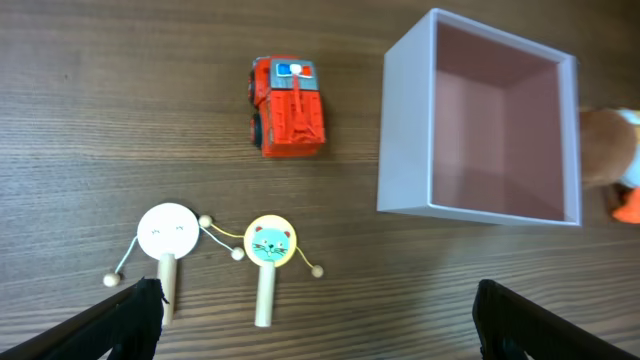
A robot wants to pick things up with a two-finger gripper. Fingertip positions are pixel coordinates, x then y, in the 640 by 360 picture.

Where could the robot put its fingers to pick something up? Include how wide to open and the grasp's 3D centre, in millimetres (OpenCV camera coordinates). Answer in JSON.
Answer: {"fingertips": [[245, 114], [326, 103]], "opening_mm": 77, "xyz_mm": [-30, -65, 294]}

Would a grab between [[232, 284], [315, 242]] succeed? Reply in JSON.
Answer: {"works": true}

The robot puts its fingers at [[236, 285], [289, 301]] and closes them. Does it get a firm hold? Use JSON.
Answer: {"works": true}

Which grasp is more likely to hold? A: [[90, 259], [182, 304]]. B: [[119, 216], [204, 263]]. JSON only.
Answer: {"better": "B", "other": "blocked"}

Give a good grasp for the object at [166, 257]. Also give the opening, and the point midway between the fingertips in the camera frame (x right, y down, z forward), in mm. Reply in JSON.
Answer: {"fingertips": [[123, 229], [200, 260]], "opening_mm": 69, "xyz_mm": [-140, 57, 286]}

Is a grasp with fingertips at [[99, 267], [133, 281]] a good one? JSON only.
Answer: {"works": true}

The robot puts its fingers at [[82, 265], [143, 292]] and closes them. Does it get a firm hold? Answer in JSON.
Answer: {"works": true}

